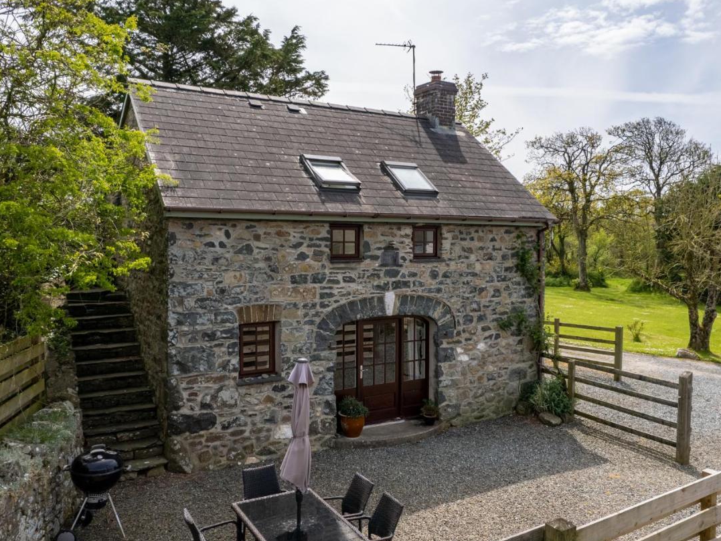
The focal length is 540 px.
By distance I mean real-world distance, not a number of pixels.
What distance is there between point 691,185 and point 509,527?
17.7 metres

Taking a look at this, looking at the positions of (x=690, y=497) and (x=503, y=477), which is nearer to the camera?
(x=690, y=497)

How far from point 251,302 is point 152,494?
318 centimetres

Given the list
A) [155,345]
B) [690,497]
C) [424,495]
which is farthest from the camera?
[155,345]

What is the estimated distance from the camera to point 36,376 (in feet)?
25.3

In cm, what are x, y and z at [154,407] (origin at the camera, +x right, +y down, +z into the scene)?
(-359, 239, 936)

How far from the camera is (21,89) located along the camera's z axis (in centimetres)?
710

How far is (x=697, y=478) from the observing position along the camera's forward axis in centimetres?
878

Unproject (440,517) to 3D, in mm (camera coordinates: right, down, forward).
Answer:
(1082, 3360, 7275)

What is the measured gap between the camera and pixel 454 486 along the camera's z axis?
27.1ft

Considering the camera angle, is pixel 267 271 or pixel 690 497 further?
pixel 267 271

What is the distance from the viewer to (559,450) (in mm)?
9773

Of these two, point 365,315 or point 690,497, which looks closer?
point 690,497

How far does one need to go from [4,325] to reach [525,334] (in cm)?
965

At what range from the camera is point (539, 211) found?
11.7m

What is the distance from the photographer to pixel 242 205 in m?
8.58

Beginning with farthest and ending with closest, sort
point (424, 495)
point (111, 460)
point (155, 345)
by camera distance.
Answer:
point (155, 345) > point (424, 495) > point (111, 460)

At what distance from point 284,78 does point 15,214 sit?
2072cm

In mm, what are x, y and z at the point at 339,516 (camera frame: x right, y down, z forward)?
(-226, 2683, 5847)

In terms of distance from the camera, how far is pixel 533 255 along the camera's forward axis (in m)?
11.7

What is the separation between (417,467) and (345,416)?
164 centimetres

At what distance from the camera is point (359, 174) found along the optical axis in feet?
35.0

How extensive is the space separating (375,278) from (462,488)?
3864mm
